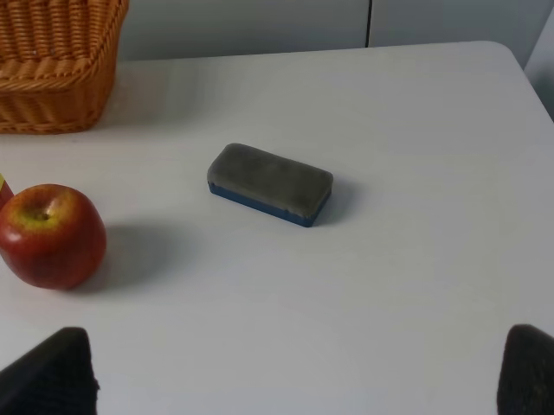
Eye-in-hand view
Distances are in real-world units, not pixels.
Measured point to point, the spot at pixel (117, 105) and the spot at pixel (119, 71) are 6.4 cm apart.
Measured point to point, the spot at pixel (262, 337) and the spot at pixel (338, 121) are 26.3 cm apart.
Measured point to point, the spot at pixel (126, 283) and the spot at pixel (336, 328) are 17.6 cm apart.
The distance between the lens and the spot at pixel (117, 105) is 59.3 cm.
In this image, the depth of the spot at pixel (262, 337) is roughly 40.4 cm.
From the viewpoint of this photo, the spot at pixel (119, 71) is 63.3 cm away.
